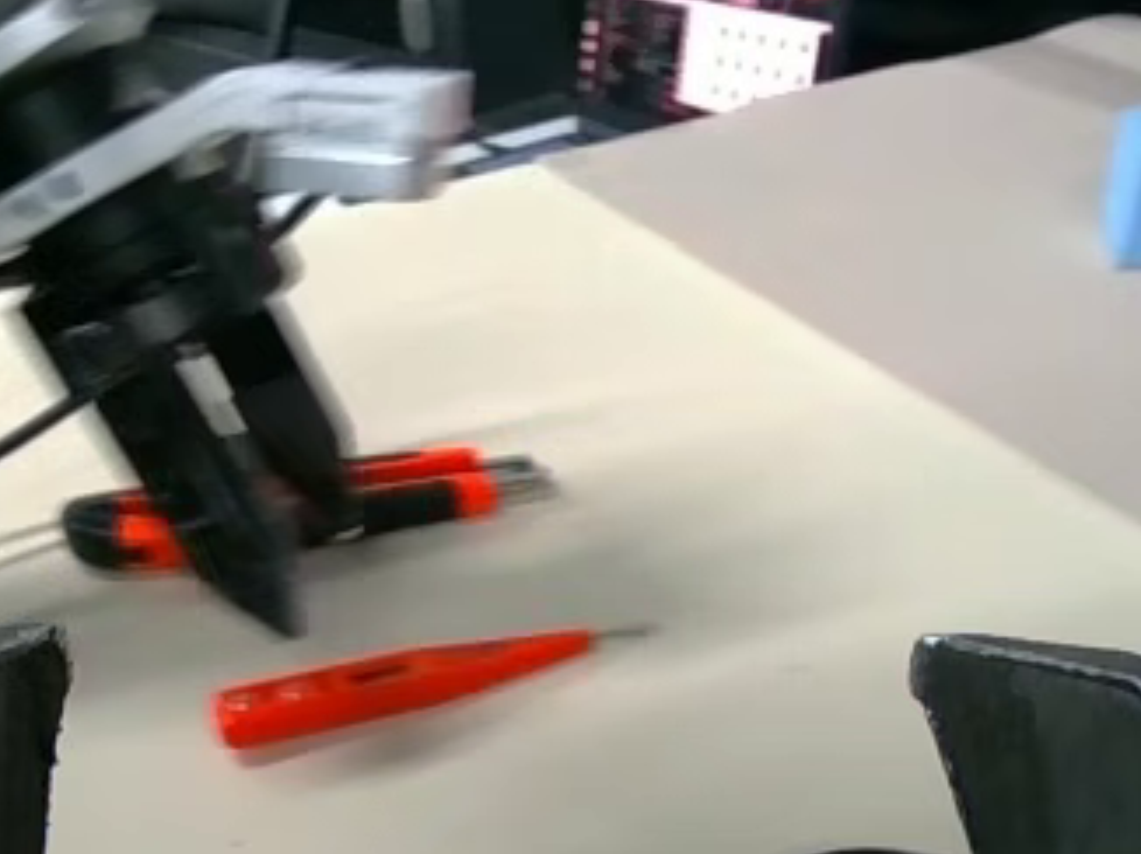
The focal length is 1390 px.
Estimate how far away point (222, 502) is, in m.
0.320
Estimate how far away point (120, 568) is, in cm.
41.8
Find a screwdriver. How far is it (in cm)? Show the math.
Location: (386, 687)
Edges: (217, 724), (640, 630)
Apparent span = sqrt((640 - 217)^2 + (724 - 630)^2) = 433 px
Physical span ≈ 11.4 cm
Distance = focal length * physical span / apparent span = 1390 * 11.4 / 433 = 36.6 cm
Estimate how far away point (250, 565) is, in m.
0.328
